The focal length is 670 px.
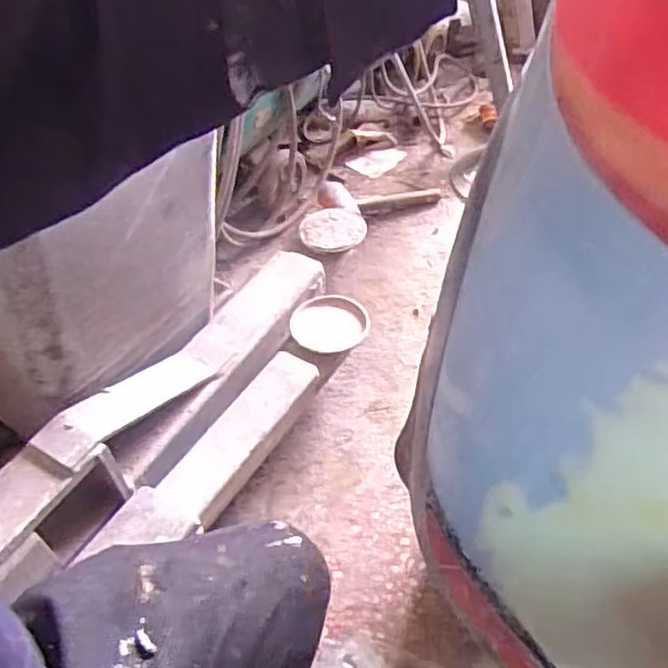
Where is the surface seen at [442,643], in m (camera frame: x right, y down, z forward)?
(0.143, 0.408, 0.891)

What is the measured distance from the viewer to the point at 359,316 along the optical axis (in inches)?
44.84

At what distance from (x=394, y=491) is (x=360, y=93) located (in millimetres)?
1073

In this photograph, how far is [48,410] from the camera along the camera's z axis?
0.909 metres

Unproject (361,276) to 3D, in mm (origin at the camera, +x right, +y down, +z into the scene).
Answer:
(55, -116, 1359)

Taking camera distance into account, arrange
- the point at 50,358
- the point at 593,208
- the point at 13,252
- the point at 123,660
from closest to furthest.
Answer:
the point at 593,208
the point at 123,660
the point at 13,252
the point at 50,358

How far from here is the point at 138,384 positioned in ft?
3.255

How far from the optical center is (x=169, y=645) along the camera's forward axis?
57.2 cm

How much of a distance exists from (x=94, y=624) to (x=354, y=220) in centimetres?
91.8

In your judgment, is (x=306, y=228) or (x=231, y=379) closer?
(x=231, y=379)

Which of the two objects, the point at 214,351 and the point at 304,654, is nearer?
the point at 304,654

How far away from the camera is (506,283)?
46.2 centimetres

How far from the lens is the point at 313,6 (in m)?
0.246

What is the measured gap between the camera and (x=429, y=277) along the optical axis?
4.449 ft

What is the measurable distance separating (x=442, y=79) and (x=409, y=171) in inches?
15.55

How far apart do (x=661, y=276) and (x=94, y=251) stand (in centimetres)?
63.9

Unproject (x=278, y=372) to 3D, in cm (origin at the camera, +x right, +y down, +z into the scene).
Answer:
(-8.7, 6.1, 105.7)

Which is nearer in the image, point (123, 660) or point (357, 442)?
point (123, 660)

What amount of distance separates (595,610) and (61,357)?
684 mm

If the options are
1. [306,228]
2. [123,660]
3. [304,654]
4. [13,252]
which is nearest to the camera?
[123,660]

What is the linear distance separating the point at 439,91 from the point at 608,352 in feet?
5.175

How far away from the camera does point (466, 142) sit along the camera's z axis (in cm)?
167.5

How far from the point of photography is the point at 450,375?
0.503 metres
